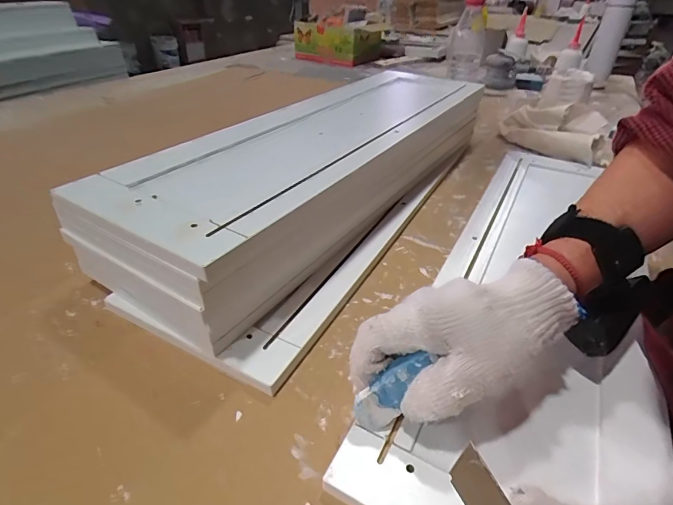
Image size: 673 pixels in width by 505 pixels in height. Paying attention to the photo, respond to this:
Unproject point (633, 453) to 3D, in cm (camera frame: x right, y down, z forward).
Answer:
(18.4, 12.4, 24.5)

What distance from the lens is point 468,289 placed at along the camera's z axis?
0.788 ft

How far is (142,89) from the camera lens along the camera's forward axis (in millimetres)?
1062

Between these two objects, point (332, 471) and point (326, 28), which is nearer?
point (332, 471)

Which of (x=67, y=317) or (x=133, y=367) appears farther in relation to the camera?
(x=67, y=317)

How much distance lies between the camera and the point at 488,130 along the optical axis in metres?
0.80

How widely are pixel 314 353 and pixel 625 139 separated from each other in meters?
0.29

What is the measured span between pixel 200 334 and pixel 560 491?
256 millimetres

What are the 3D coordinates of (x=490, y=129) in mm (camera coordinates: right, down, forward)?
(310, -248, 800)

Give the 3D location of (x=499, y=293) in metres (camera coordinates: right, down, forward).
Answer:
(0.097, 0.025, 0.236)

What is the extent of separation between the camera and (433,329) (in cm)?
22.7

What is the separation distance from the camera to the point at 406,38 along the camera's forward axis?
1.56 m

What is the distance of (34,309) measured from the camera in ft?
1.15

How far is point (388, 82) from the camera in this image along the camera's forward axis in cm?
65.3

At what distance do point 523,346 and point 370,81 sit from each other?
21.48 inches

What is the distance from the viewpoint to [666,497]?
223 mm

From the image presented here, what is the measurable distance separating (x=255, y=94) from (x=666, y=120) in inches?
43.82

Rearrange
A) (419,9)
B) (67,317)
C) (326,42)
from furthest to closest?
(419,9) > (326,42) > (67,317)

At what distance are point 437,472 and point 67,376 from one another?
27.3 cm

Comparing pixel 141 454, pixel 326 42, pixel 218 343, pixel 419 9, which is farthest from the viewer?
pixel 419 9

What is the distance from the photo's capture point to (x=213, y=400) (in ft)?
0.93

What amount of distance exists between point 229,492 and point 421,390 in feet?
0.42

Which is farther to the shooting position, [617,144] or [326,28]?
[326,28]
